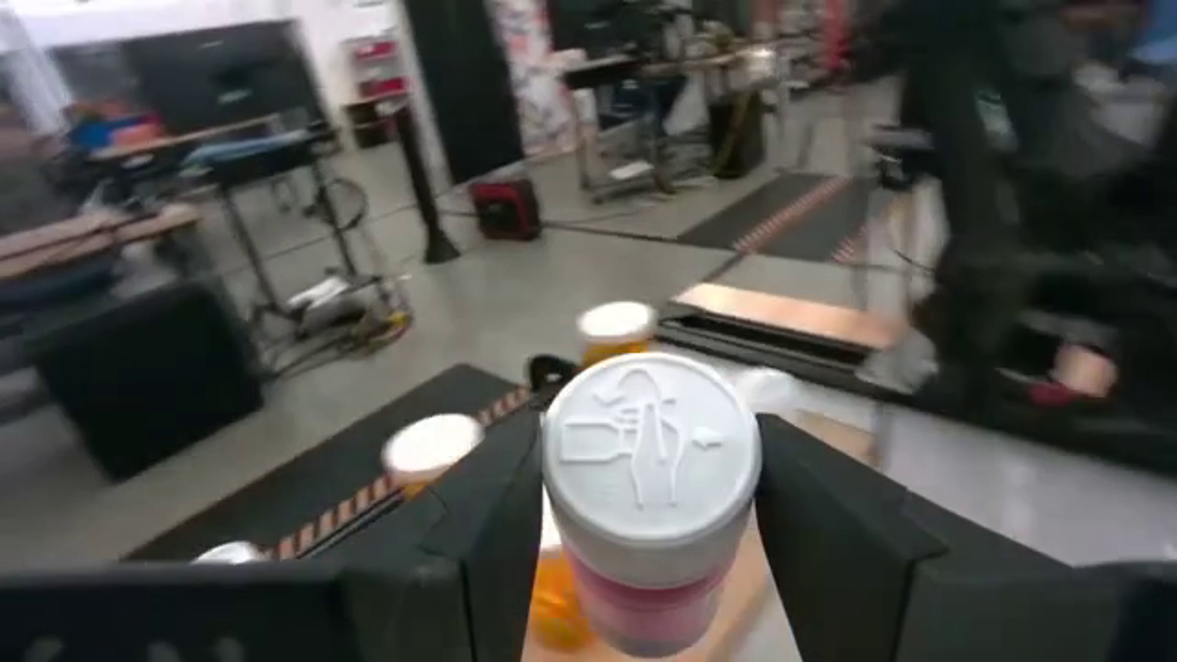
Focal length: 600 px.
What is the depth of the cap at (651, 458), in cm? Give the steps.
Actual size ≈ 4.1 cm
Edges: (651, 353), (651, 587)
Size in the image = 587 − 353 = 234 px
Depth = focal length × actual size / size in the image = 600 × 4.1 / 234 = 10.5 cm
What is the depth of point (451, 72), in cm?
426.7
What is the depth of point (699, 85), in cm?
410.0
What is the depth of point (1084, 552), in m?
0.410
